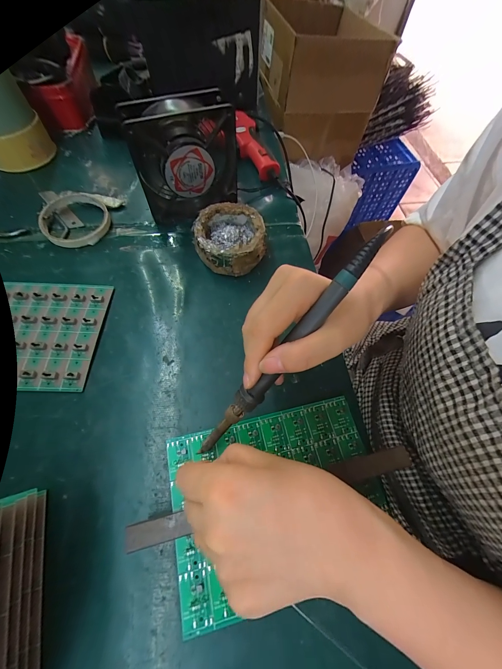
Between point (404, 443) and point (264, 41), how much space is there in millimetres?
984

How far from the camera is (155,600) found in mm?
187

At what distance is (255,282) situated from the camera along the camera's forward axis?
1.054 ft

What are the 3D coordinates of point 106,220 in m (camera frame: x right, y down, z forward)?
(-0.189, -0.149, 0.337)

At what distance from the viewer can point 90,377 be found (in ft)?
0.86

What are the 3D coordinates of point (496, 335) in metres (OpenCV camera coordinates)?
(0.149, 0.001, 0.157)

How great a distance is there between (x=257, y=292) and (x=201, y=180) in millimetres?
157

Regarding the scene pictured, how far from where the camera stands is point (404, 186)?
1.03 metres

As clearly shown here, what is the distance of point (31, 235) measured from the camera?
0.34m

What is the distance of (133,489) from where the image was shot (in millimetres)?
219

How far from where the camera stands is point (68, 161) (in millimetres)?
401

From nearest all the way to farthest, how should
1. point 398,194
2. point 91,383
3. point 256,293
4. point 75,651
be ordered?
point 75,651 < point 91,383 < point 256,293 < point 398,194

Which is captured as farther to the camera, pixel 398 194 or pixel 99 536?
pixel 398 194

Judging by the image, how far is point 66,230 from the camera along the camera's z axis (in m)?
0.34

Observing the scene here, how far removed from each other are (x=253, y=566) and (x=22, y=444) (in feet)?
0.76

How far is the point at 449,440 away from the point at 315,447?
10.1cm

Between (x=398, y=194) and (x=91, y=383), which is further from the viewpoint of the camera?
(x=398, y=194)

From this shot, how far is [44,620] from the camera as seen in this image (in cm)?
18.1

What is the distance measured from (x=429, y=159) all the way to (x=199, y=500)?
85.44 inches

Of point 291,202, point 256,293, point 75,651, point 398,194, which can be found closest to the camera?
point 75,651

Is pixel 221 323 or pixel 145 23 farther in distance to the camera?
pixel 145 23

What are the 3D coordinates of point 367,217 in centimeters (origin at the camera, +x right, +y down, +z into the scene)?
(51.1, -51.6, 113.4)

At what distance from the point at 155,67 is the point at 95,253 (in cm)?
45.6
